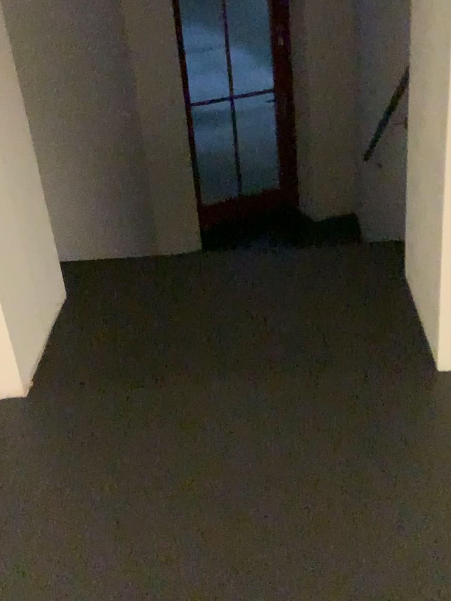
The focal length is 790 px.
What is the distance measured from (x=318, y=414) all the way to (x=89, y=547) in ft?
2.31

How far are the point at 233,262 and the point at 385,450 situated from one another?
1.15 meters

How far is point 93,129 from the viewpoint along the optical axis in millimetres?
4312

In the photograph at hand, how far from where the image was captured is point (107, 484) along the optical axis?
205 cm

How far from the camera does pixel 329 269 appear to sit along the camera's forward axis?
113 inches

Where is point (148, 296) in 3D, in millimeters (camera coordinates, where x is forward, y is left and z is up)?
(2889, 279, 18)

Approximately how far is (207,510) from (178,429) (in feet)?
1.05

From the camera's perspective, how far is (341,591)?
1.70 meters

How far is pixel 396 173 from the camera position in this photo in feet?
13.8

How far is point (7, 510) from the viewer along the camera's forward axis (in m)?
2.00

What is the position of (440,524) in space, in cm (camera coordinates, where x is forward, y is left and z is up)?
(182, -49, -51)

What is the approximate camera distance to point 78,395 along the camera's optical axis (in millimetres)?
2386

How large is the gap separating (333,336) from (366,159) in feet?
6.57

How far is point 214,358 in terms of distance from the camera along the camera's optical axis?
2.48 meters

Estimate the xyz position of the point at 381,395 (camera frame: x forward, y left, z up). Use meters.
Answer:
(2.24, -0.44, -0.27)

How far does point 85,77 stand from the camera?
4.13 meters
